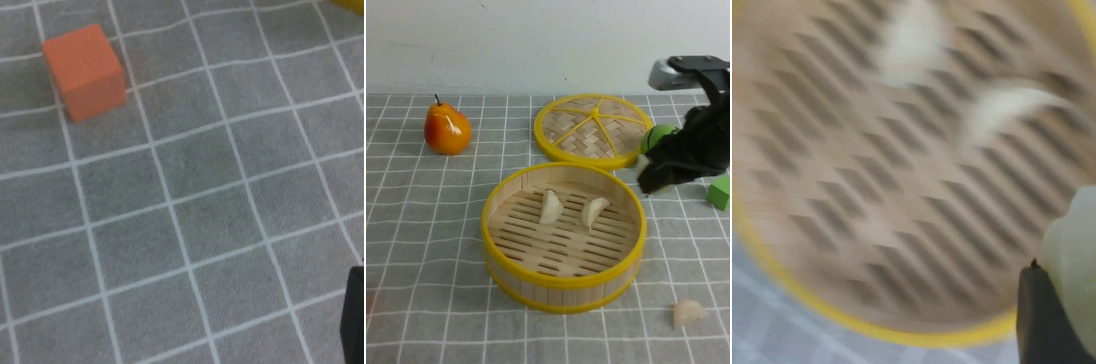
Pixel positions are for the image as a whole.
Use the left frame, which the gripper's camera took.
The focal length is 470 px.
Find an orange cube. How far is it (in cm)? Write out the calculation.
Position in the image: (83, 71)
Endpoints: (72, 31), (102, 112)
Size in pixels = sqrt((102 - 72)^2 + (112 - 31)^2) = 86 px
True size: about 4.9 cm
Distance = focal length * true size / size in pixels = 470 * 4.9 / 86 = 26.8 cm
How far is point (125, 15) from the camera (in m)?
0.321
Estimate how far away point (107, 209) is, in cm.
27.2
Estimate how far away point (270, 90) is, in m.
0.316
